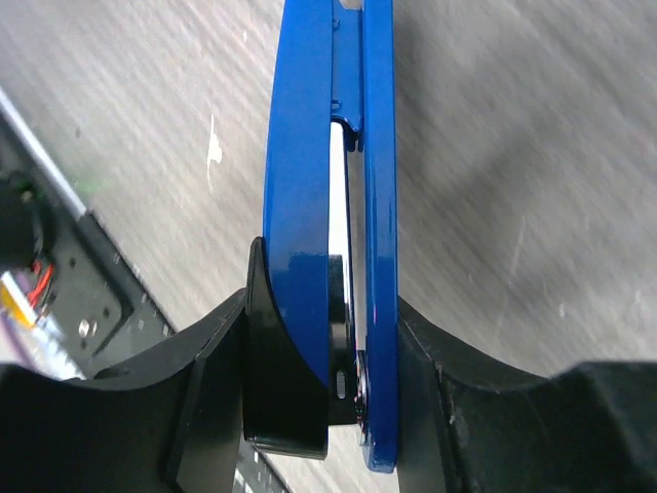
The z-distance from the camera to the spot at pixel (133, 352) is 26 centimeters.
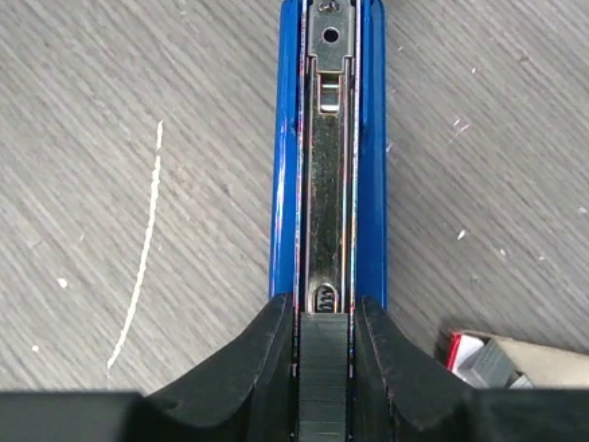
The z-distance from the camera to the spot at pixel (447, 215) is 16 centimeters.
